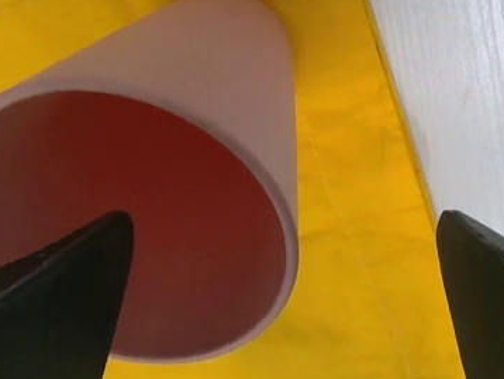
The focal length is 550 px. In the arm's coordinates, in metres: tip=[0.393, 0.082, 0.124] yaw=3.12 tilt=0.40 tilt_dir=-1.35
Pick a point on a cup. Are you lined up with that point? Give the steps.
Cup: pixel (217, 251)
Where the gripper would land: (283, 217)
Offset right in the picture ≈ -0.023 m
Offset up in the picture ≈ -0.029 m
Picture right, in the arm's axes = (cos(yaw), sin(yaw)) = (cos(3.12), sin(3.12)) = (-1.000, 0.022)
Picture up, in the arm's axes = (-sin(yaw), cos(yaw)) = (-0.022, -1.000)
Move = offset right × picture right + offset up × picture up = -0.023 × (-1.000, 0.022) + (-0.029) × (-0.022, -1.000) = (0.024, 0.028) m
New position = tip + move = (0.393, 0.082) + (0.024, 0.028) = (0.417, 0.110) m
Distance to move = √(0.024² + 0.028²) = 0.037 m
Lined up (within 0.02 m)? 0.037 ≥ 0.02, so no
